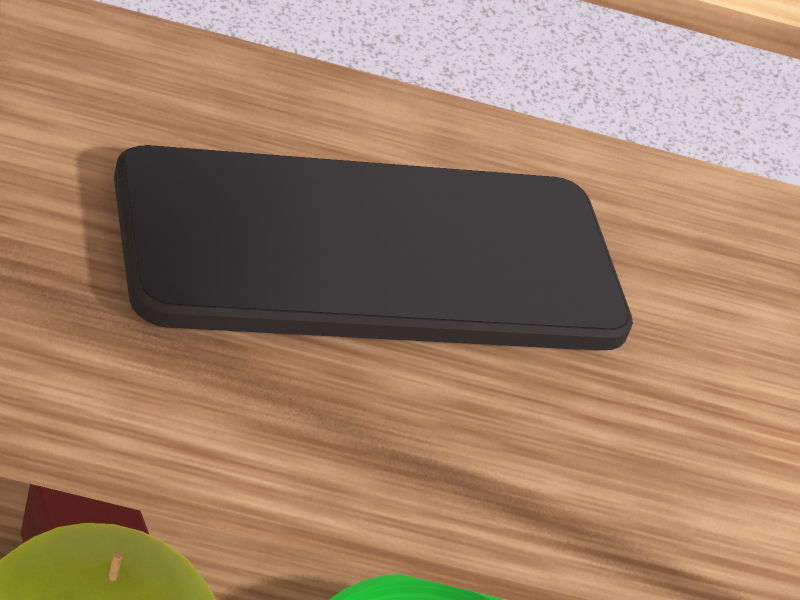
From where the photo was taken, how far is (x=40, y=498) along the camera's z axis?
27.90 inches

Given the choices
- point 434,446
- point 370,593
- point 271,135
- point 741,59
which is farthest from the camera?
point 741,59

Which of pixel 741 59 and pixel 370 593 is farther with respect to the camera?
pixel 741 59

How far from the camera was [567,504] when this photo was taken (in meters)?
0.562

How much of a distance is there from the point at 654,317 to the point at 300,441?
0.126 m

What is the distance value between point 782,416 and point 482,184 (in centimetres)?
11.1

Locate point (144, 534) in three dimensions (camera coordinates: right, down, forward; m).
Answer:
(-0.078, 0.071, 0.661)

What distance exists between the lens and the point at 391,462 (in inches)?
21.94

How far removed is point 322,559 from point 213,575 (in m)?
0.041

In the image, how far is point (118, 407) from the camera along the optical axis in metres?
0.548

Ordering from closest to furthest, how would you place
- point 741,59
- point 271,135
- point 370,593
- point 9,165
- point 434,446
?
1. point 434,446
2. point 9,165
3. point 271,135
4. point 370,593
5. point 741,59

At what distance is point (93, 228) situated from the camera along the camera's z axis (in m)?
0.595

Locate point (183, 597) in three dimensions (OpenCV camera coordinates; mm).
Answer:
(-64, 88, 642)

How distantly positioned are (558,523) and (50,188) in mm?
170

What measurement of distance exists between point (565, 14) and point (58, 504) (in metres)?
1.594

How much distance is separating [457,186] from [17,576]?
0.565ft

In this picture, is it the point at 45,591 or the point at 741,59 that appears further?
the point at 741,59

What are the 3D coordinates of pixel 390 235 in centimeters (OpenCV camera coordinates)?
(-0.3, -1.8, 61.1)

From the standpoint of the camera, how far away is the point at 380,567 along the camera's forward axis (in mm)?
539

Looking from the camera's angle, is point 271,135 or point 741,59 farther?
point 741,59

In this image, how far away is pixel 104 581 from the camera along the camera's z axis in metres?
0.633

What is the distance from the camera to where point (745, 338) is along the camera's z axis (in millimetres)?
629

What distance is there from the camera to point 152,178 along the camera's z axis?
1.982ft
